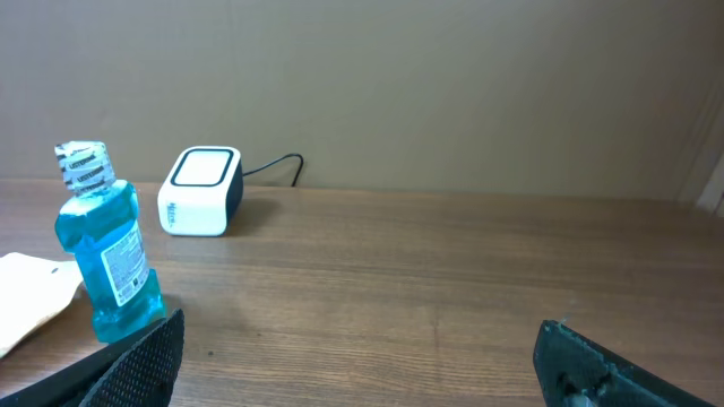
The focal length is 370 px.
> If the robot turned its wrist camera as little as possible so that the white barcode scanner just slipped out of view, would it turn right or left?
right
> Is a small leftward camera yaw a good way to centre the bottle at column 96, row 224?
yes
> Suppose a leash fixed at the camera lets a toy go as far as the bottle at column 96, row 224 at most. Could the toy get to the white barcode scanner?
no
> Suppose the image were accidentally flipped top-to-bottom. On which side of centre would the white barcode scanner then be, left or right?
left
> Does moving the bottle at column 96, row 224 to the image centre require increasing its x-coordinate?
yes
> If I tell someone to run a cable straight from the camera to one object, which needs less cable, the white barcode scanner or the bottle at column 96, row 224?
the bottle
